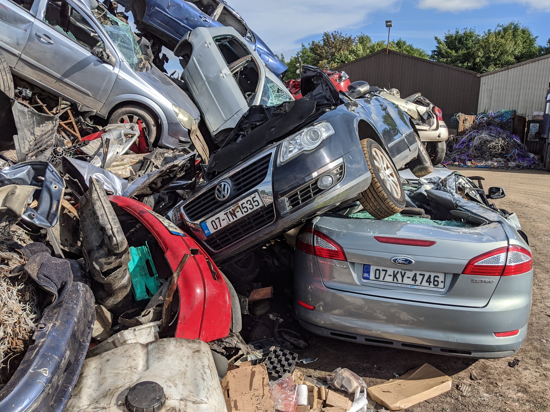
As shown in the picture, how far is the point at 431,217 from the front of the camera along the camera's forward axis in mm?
3803

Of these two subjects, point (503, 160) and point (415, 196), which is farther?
point (503, 160)

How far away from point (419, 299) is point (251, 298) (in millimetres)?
1469

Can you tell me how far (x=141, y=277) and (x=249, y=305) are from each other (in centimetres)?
106

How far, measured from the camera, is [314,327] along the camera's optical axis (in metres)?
3.06

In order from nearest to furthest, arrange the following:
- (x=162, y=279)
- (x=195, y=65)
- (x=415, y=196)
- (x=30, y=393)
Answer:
(x=30, y=393)
(x=162, y=279)
(x=415, y=196)
(x=195, y=65)

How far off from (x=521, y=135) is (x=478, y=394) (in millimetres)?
16373

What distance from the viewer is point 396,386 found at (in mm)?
2866

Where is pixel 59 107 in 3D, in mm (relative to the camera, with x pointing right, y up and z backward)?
(-3149, 1436, -6020)

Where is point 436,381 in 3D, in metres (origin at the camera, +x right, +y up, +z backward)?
(1.15, -1.25, -2.90)

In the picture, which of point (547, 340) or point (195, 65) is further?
point (195, 65)

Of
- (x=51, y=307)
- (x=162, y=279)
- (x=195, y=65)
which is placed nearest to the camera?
(x=51, y=307)

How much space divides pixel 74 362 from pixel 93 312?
1.04ft

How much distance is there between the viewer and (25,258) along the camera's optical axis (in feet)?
6.70

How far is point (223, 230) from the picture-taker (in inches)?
128

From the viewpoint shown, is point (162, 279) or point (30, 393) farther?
point (162, 279)

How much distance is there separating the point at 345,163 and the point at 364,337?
4.10 feet

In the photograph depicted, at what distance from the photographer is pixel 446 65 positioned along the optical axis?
2315cm

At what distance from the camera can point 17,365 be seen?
1.71m

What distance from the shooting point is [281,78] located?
1006 cm

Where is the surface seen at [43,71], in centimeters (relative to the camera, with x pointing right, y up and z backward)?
(-326, 190, -582)

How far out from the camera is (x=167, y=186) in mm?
4688

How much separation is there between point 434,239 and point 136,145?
4.54m
